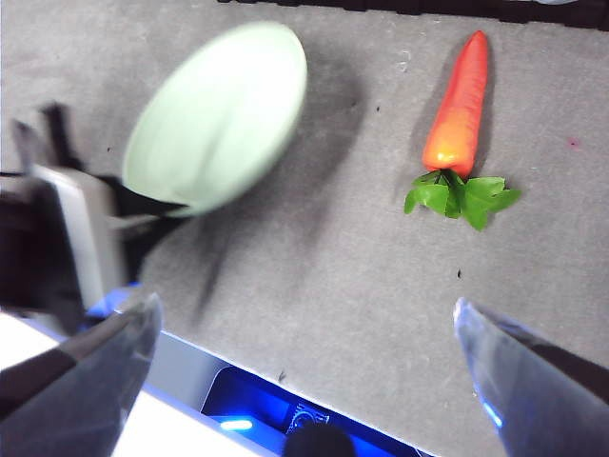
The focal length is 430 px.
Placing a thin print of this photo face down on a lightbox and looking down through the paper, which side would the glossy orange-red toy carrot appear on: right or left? left
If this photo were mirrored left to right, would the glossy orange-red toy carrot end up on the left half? yes
